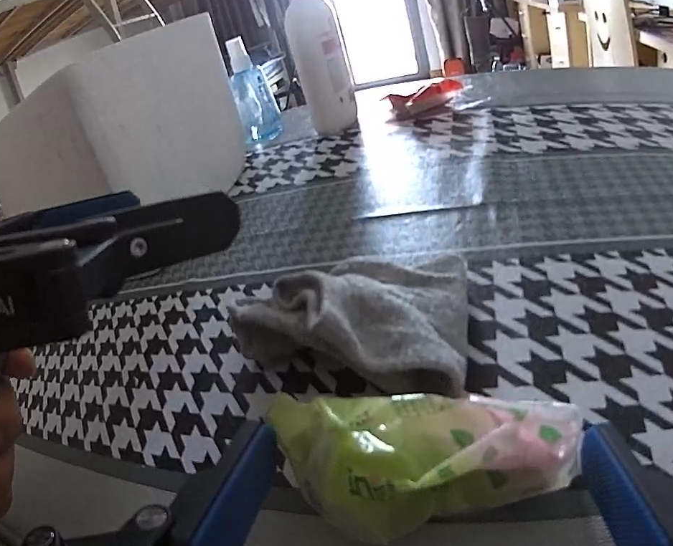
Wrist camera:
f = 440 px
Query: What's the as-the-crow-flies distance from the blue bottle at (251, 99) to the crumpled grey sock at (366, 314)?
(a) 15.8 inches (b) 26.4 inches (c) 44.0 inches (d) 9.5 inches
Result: (a) 15.8 inches
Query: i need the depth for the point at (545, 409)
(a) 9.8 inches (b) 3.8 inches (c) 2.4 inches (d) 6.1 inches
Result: (b) 3.8 inches
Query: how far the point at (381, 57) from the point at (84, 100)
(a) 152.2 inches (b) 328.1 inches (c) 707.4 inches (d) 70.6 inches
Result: (a) 152.2 inches
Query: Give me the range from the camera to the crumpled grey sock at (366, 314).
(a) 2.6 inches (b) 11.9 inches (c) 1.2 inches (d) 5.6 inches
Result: (d) 5.6 inches
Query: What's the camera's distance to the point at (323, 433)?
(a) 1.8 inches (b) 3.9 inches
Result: (b) 3.9 inches
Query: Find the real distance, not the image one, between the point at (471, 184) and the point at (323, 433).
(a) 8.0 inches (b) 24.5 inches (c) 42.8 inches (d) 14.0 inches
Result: (a) 8.0 inches
